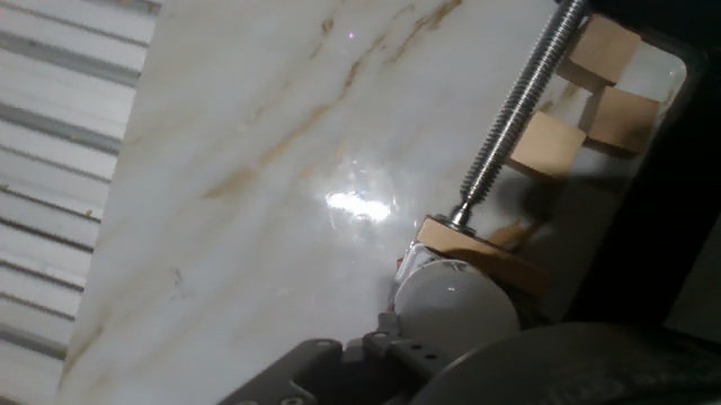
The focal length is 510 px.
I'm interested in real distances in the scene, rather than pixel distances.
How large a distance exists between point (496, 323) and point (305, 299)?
15.2cm

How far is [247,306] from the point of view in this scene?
322 mm

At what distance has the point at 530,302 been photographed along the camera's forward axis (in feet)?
0.974

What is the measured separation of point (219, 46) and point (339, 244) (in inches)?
5.77

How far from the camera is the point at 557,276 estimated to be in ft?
0.991

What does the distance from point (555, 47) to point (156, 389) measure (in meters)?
0.320

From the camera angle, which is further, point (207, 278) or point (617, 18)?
point (207, 278)

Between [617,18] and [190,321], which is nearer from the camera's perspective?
[617,18]

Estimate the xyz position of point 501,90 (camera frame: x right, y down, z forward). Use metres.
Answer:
(0.080, -0.068, 0.305)

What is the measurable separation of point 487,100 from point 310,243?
13.9 cm

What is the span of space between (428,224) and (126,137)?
20.2 centimetres

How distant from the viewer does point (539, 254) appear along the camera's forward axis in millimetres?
303

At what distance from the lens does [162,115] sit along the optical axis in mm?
327

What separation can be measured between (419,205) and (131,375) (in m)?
0.215

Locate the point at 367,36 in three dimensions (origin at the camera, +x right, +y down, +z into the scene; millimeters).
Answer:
(0, -104, 314)

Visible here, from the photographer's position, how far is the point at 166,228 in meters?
0.327

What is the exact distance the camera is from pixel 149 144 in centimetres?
32.8

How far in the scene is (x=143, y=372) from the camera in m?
0.329

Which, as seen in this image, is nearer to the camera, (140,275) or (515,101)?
(515,101)

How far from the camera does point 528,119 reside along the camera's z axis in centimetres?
28.7

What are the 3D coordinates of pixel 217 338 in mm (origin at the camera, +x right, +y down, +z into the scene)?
(-95, 85, 324)
